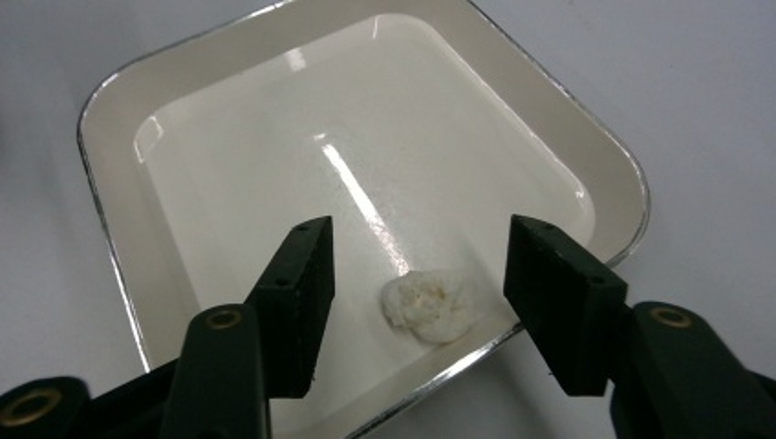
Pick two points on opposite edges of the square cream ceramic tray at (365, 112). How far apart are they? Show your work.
Real size: about 15.1 cm
Edges: (133, 323), (533, 62)
Size in pixels = sqrt((533 - 133)^2 + (323 - 62)^2) = 478 px
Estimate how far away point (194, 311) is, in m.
0.12
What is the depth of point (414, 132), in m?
0.15
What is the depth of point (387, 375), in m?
0.11
